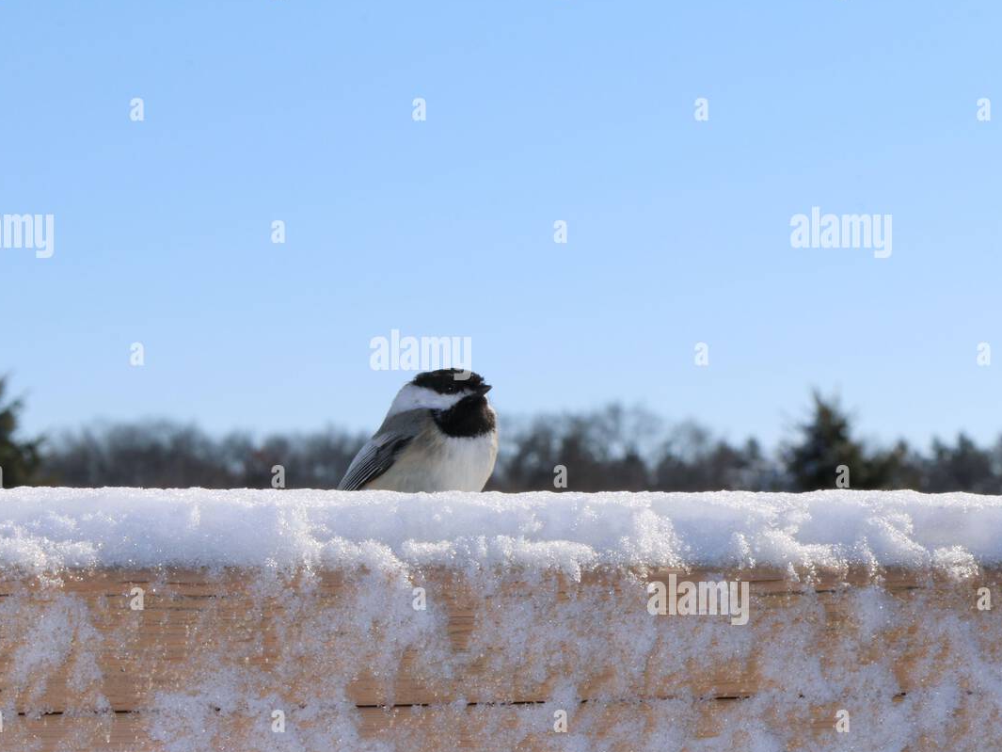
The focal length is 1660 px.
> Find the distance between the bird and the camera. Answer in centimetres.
69.5 centimetres
